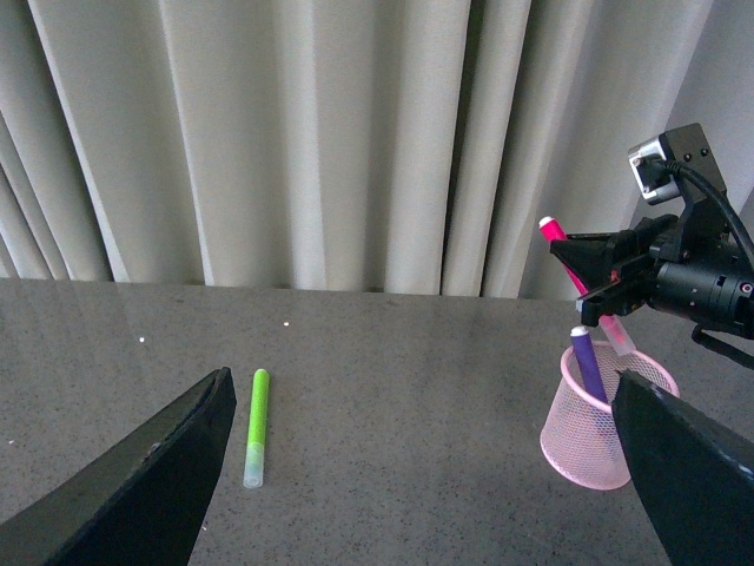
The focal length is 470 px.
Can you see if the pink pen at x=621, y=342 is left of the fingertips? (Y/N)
N
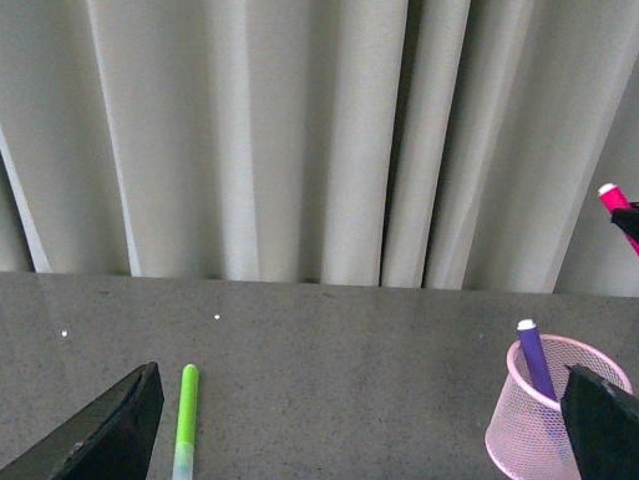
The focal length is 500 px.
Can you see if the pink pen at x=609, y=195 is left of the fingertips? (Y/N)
N
